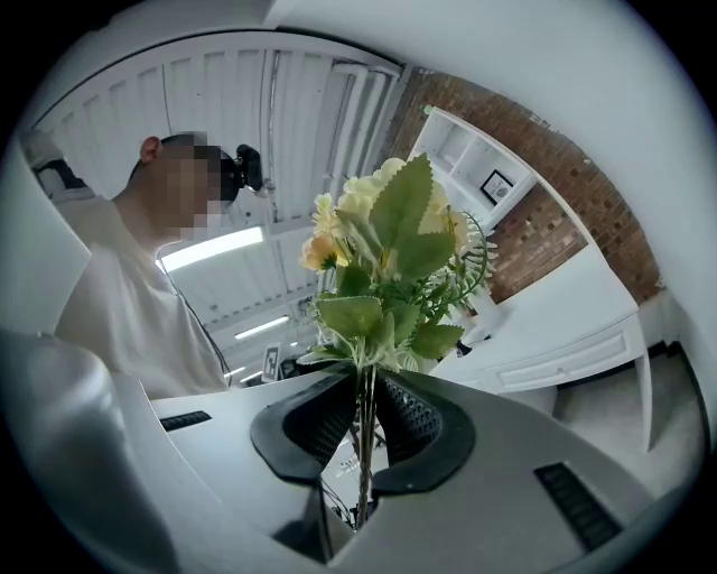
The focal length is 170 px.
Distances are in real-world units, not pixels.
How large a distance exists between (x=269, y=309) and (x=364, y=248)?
377.5 cm

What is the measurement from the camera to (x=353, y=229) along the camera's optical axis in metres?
0.109

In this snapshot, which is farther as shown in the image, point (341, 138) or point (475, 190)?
point (341, 138)

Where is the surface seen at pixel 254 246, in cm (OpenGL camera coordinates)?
(-152.3, 54.7, -208.3)

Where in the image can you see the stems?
(363,448)

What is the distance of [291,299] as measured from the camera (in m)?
3.511

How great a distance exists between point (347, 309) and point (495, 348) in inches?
35.20

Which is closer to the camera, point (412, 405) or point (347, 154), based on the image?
point (412, 405)

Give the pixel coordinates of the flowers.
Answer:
[388,247]

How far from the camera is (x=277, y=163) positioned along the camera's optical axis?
1.366 meters

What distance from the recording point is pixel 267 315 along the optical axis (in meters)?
3.397

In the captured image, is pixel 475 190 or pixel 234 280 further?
pixel 234 280

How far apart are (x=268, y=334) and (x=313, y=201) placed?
325.2cm

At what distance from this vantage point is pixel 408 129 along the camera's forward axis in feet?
3.630

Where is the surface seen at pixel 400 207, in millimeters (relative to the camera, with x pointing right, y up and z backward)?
(23, 50, -103)

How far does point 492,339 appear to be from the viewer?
774mm

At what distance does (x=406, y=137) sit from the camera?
1158mm

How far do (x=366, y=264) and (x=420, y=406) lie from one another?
85 millimetres

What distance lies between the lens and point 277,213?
1.887m
